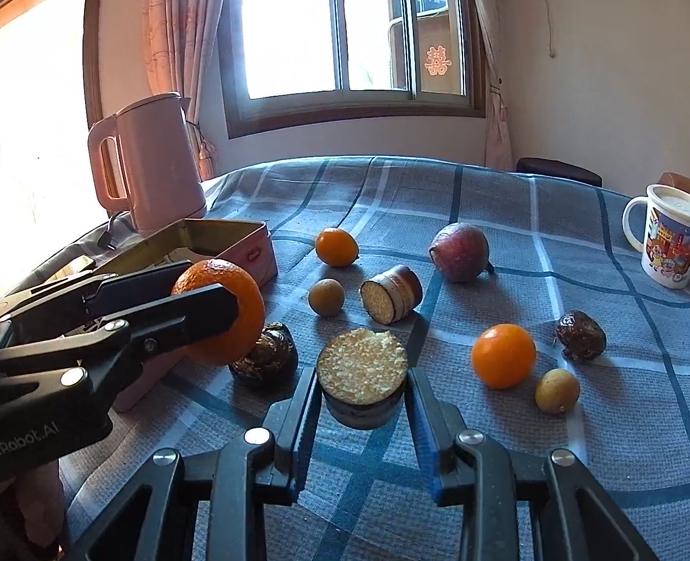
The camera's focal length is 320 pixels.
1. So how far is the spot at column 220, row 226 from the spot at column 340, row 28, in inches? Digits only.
59.5
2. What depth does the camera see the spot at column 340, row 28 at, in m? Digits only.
1.213
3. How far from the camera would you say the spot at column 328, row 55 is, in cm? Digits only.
129.9
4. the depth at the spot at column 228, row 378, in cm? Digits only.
18.5
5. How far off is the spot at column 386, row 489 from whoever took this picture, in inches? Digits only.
4.6
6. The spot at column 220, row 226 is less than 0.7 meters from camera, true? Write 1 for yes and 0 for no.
1
